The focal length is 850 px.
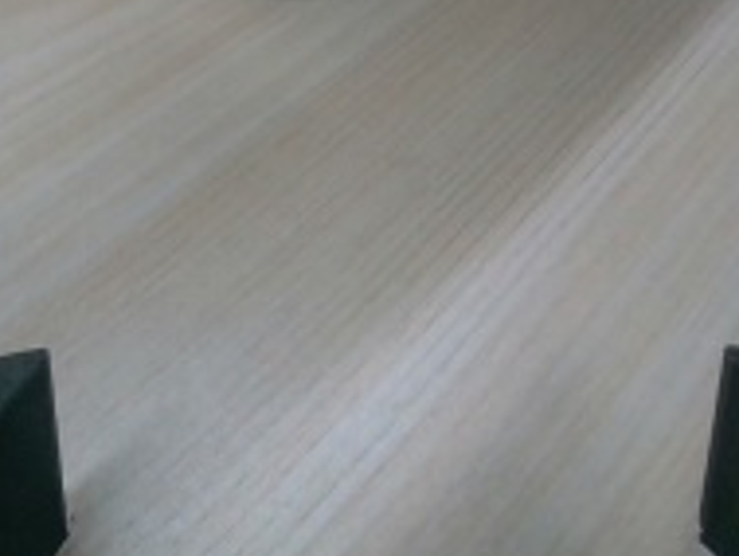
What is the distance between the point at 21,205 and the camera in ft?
0.435

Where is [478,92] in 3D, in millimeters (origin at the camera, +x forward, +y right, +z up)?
(163, 20, 35)

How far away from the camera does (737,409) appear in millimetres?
91

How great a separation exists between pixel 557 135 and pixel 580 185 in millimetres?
12

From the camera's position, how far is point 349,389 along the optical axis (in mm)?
124

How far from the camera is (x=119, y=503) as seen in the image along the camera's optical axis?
4.30 inches

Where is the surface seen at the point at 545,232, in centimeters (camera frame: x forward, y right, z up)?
(14.7, 2.9, 0.7)

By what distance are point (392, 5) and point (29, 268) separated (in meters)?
0.090

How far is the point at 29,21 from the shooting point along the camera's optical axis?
0.510 feet

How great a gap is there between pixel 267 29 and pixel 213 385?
0.076 m

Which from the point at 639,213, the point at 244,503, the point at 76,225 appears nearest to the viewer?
the point at 244,503

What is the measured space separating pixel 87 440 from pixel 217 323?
2.6 centimetres

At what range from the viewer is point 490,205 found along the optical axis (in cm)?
14.8

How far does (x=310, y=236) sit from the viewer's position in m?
0.138

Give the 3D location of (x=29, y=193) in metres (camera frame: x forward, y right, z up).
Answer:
(0.134, -0.055, 0.013)

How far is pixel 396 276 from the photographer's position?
0.449 ft

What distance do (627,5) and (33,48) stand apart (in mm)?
120

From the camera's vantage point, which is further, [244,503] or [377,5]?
[377,5]

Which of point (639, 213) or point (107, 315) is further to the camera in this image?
point (639, 213)

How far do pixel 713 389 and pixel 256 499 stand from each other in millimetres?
73

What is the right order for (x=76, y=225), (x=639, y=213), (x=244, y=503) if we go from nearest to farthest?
1. (x=244, y=503)
2. (x=76, y=225)
3. (x=639, y=213)

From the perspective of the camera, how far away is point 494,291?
13.8 cm

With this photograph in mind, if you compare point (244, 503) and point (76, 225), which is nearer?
point (244, 503)
